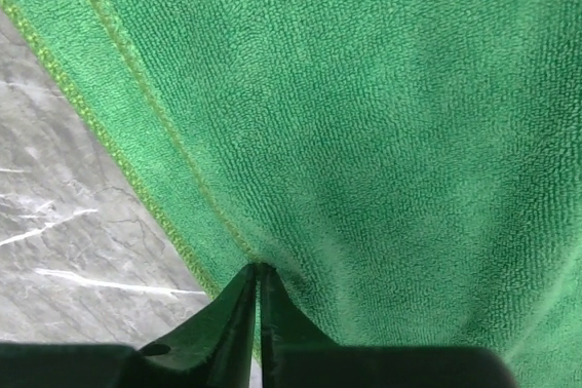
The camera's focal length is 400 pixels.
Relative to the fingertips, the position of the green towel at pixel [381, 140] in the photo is higher.
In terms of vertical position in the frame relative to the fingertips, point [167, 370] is further down.
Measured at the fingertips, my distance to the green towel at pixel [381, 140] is 2.6 inches.
